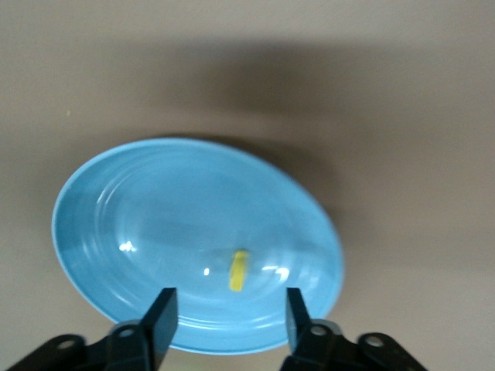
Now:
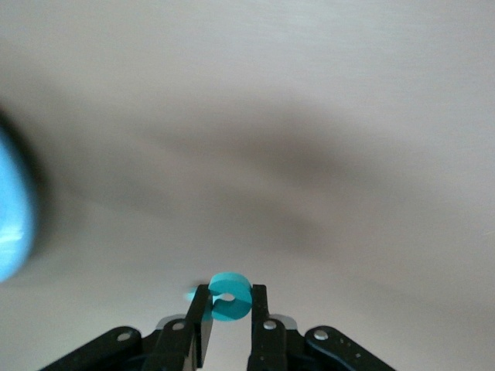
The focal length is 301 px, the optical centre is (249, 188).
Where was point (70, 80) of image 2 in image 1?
[374, 89]
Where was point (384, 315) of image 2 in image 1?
out of view
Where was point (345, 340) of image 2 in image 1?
on the gripper
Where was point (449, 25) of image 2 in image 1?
out of view
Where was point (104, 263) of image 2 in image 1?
[395, 287]
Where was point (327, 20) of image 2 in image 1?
out of view
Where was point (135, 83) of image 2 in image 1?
[478, 61]
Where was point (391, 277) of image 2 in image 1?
out of view
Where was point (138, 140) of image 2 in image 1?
[469, 137]
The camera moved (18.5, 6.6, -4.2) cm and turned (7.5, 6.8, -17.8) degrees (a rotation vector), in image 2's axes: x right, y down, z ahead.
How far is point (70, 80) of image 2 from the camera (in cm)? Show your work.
In image 1: (374, 89)
Lens distortion: small
With the camera's turn undone = (374, 89) rotated by (-7.5, -6.8, 17.8) degrees = (348, 168)
Disparity in x = 348 − 70 = 278 px
Pixels from centre = 348 − 249 = 99 px
Depth = (focal length × move right − pixels from centre × move ahead) ÷ disparity = (301 × 18.5 − 99 × (-4.2)) ÷ 278 = (5568.5 − (-415.8)) ÷ 278 = 5984.3 ÷ 278 = 21.5 cm
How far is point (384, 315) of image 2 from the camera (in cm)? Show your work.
In image 1: out of view, so can't triangulate
Depth ≈ 25.2 cm
